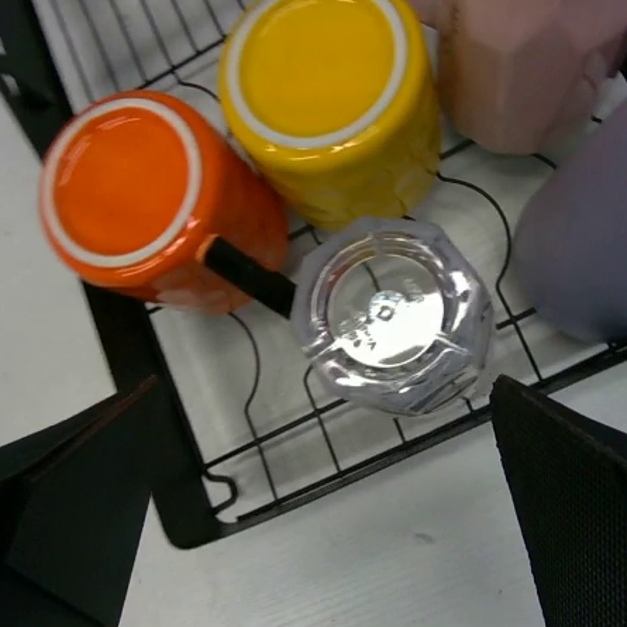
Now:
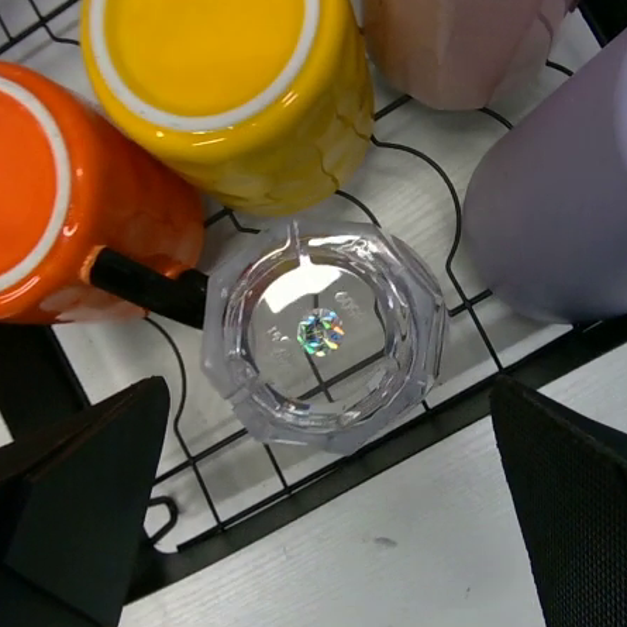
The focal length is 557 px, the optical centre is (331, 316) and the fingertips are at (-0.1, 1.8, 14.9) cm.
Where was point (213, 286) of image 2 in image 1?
[305, 267]
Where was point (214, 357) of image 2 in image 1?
[301, 323]
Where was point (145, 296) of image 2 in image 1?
[242, 283]
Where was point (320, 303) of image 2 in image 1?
[389, 286]
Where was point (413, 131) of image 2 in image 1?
[474, 172]
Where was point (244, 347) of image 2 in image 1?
[323, 318]
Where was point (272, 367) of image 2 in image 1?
[345, 334]
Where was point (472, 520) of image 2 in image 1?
[506, 524]
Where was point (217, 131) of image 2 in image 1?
[315, 149]
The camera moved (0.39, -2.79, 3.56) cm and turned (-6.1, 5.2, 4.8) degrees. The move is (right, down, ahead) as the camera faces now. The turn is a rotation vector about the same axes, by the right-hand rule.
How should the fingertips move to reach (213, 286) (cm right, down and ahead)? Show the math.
In image 1: (305, 267)
Lens distortion: small
Without the rotation = (305, 267) rotated by (6.1, -5.2, -4.8) degrees = (247, 210)
Parallax in y = 210 − 286 = -76 px
Pixels from centre = 210 − 316 = -106 px
Depth = (focal length × move down − pixels from centre × move ahead) ÷ parallax = (557 × (-2.79) − (-106) × 3.56) ÷ (-76) = (-1554.03 − (-377.36)) ÷ (-76) = -1176.67 ÷ (-76) = 15.5 cm
Right of the camera = (x − centre x) × depth ÷ focal length = (213 − 331) × 15.5 ÷ 557 = -3.3 cm
Down from the camera = (y − centre y) × depth ÷ focal length = (286 − 316) × 15.5 ÷ 557 = -0.8 cm
Offset = (right, down, depth) − fingertips = (-3.3, -0.8, 15.5) − (-0.1, 1.8, 14.9) = (-3.2, -2.6, 0.6) cm
Would the fingertips close on that exact spot? no
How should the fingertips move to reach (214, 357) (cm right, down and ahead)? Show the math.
In image 1: (301, 323)
Lens distortion: small
Without the rotation = (301, 323) rotated by (6.1, -5.2, -4.8) degrees = (248, 268)
Parallax in y = 268 − 357 = -89 px
Pixels from centre = 268 − 316 = -48 px
Depth = (focal length × move down − pixels from centre × move ahead) ÷ parallax = (557 × (-2.79) − (-48) × 3.56) ÷ (-89) = (-1554.03 − (-170.88)) ÷ (-89) = -1383.15 ÷ (-89) = 15.5 cm
Right of the camera = (x − centre x) × depth ÷ focal length = (214 − 331) × 15.5 ÷ 557 = -3.3 cm
Down from the camera = (y − centre y) × depth ÷ focal length = (357 − 316) × 15.5 ÷ 557 = 1.1 cm
Offset = (right, down, depth) − fingertips = (-3.3, 1.1, 15.5) − (-0.1, 1.8, 14.9) = (-3.2, -0.7, 0.6) cm
Would the fingertips close on that exact spot? maybe
